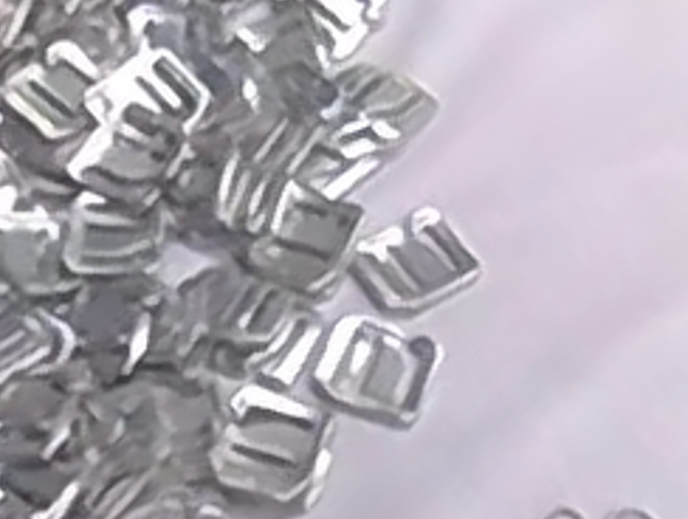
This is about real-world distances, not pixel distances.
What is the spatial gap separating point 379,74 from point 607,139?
0.268 feet

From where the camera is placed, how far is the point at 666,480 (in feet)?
1.623

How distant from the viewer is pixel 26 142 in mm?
568

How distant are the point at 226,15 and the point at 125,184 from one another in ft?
0.266

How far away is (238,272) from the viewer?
21.33 inches

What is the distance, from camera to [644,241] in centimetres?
54.4

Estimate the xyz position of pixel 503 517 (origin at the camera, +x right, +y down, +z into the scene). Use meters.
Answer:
(0.046, 0.075, 0.495)

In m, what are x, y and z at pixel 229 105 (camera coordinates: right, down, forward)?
(-0.038, -0.051, 0.573)

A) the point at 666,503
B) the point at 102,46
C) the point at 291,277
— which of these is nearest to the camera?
the point at 666,503

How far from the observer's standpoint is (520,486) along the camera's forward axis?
1.638 ft

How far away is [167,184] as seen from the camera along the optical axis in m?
0.559

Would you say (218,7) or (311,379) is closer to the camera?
(311,379)

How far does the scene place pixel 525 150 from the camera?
0.571 m

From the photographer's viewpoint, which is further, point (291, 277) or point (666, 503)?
point (291, 277)

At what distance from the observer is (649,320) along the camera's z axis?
0.525 m

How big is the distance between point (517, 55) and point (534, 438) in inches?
6.06

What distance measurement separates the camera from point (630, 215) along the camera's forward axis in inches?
21.67

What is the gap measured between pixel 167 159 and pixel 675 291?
171 mm

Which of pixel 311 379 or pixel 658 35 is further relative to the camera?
pixel 658 35

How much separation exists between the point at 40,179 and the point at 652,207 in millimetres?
199

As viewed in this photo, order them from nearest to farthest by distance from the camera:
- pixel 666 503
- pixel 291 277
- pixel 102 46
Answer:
pixel 666 503 → pixel 291 277 → pixel 102 46

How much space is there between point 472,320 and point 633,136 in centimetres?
9.4

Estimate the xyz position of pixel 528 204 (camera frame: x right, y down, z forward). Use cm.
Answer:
(6.1, -1.8, 55.7)
